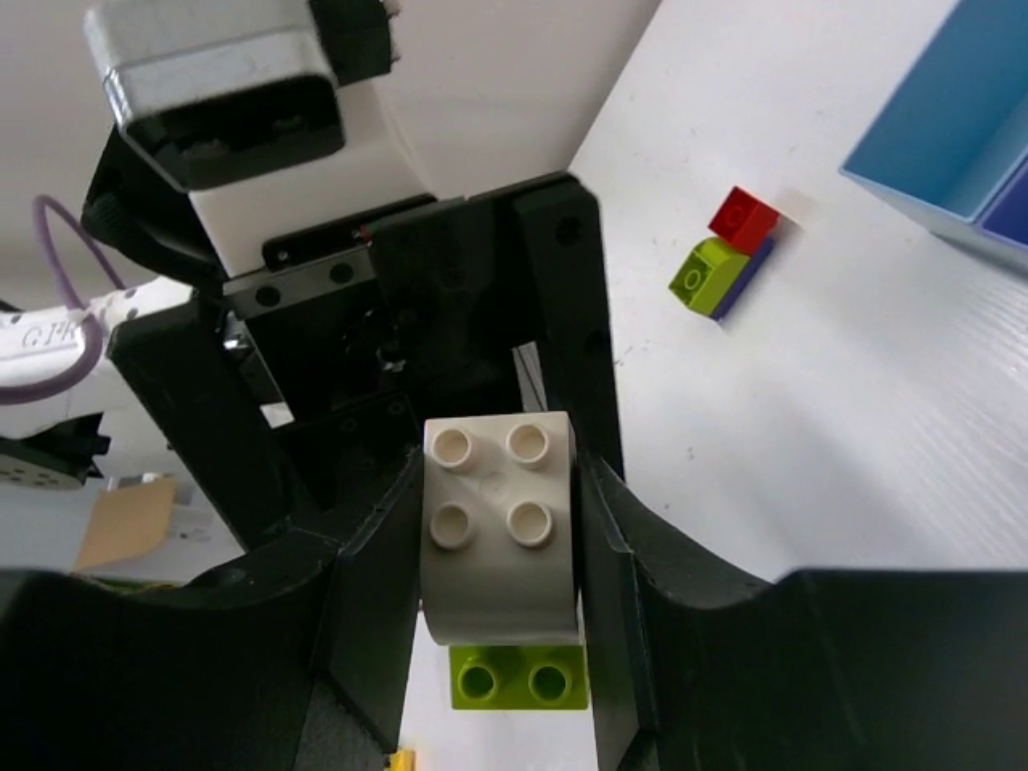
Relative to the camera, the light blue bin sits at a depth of 28.8 centimetres.
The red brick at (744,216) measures 3.7 centimetres across.
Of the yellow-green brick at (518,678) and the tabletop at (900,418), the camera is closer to the yellow-green brick.
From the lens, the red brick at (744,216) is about 39.4 centimetres away.
